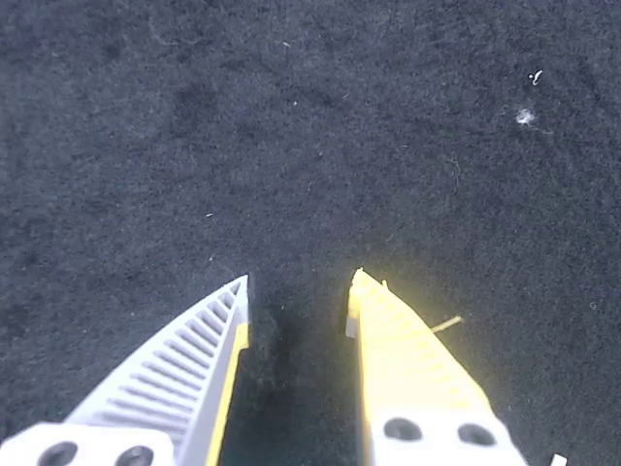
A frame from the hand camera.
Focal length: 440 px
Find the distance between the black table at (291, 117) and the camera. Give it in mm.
About 157 millimeters from the camera.
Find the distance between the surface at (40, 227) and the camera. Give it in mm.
About 134 millimeters from the camera.
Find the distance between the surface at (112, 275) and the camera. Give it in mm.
About 140 millimeters from the camera.
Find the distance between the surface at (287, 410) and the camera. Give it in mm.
About 155 millimeters from the camera.
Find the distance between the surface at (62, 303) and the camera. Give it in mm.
About 136 millimeters from the camera.
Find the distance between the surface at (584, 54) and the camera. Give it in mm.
About 194 millimeters from the camera.
